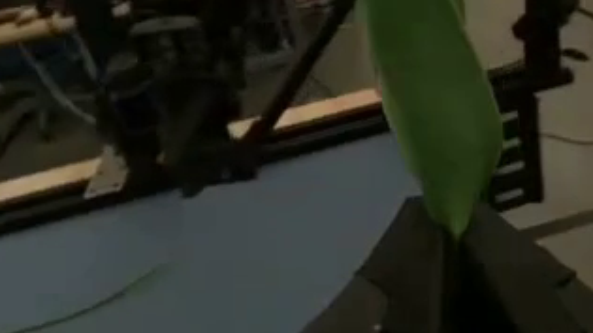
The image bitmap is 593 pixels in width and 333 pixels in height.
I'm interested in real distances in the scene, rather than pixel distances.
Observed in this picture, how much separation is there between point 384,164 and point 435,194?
0.717 metres

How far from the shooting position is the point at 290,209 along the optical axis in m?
0.763

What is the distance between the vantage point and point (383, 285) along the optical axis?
0.238 feet

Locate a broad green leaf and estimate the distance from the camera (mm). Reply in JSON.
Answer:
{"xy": [426, 91], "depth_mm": 94}

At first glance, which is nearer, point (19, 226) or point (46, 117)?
point (19, 226)

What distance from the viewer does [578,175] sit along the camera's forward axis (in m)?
2.062

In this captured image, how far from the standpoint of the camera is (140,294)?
2.259ft

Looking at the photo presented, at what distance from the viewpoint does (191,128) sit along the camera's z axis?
1.689 ft

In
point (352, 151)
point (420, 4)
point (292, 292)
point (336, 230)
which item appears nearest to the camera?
point (420, 4)

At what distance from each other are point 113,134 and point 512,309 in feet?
2.764

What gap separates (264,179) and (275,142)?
0.262 ft

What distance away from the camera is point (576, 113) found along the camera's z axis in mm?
2465

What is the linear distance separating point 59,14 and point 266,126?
219.6 centimetres

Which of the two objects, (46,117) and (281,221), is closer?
(281,221)

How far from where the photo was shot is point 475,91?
3.67 inches

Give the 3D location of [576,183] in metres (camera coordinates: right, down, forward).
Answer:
(0.981, 0.064, 2.019)

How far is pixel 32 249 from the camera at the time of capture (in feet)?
2.751

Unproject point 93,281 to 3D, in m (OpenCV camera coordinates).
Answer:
(-0.221, 0.126, 0.735)
